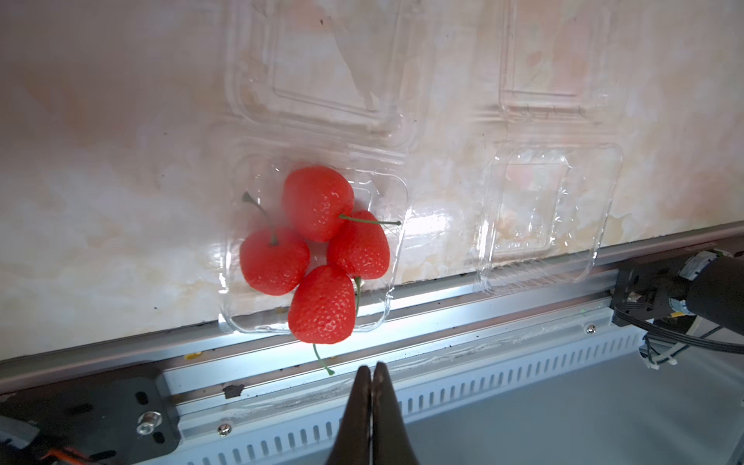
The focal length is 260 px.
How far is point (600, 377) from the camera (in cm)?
30.4
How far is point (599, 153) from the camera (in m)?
0.21
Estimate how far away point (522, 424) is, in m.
0.30
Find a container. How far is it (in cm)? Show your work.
Position in the image: (548, 185)
Edges: (538, 285), (557, 144)
Size in pixels = sqrt((557 - 538)^2 + (285 - 144)^2) = 142 px
Real size: about 11.5 cm
Depth = focal length * real size / size in pixels = 260 * 11.5 / 142 = 21.1 cm
